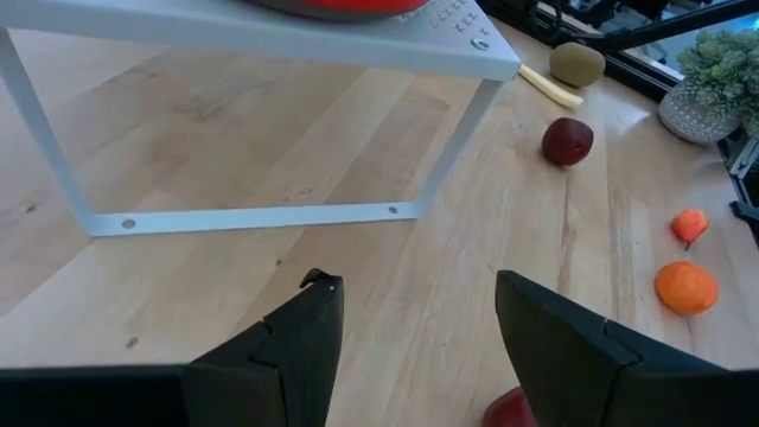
Turn the image a quarter turn counterclockwise. Which of the dark red ball @ (567, 136) or the orange ball @ (686, 285) would then be further left?
the dark red ball
If this photo were flipped upside down, would the dark red ball @ (567, 136) appear below the orange ball @ (686, 285)?
yes
In the camera's view, which way would the dark red ball @ (567, 136) need to slide to line up with the orange ball @ (686, 285): left or right?
right
